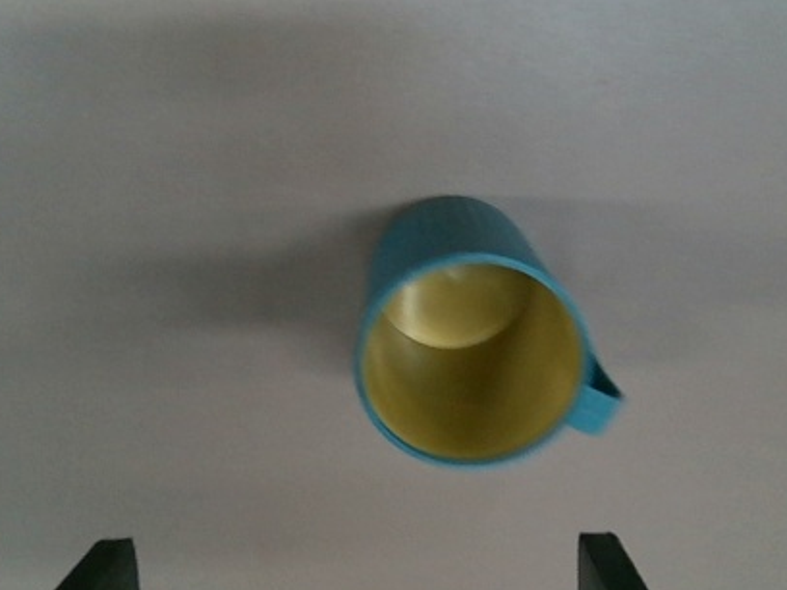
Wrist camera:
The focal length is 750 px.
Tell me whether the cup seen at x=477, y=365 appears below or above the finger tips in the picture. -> above
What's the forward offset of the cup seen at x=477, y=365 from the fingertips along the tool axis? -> 7.4 in
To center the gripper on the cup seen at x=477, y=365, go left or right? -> right
